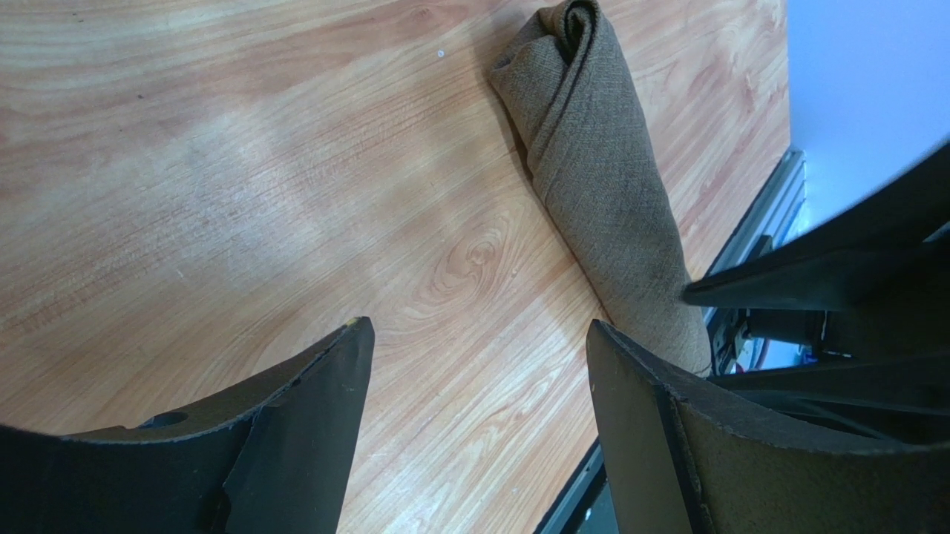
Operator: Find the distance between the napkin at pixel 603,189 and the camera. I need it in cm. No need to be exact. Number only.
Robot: 24
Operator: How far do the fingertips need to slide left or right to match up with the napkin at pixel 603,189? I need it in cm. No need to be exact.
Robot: right by 6
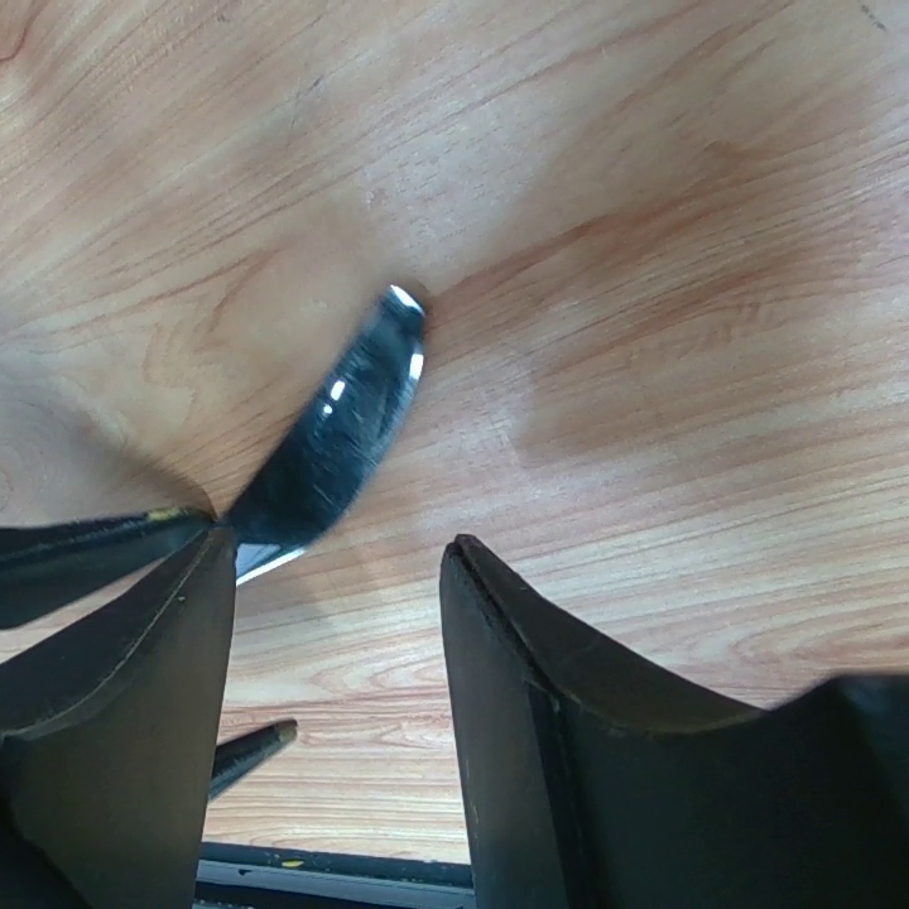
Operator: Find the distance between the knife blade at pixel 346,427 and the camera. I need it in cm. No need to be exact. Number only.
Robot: 18
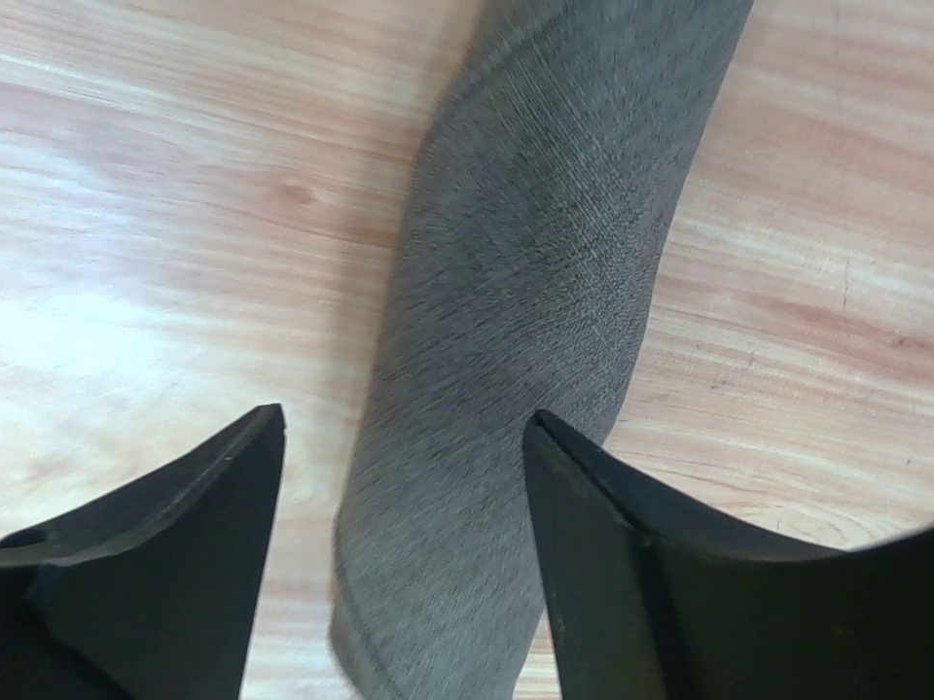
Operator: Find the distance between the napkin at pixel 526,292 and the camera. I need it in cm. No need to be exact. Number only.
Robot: 17
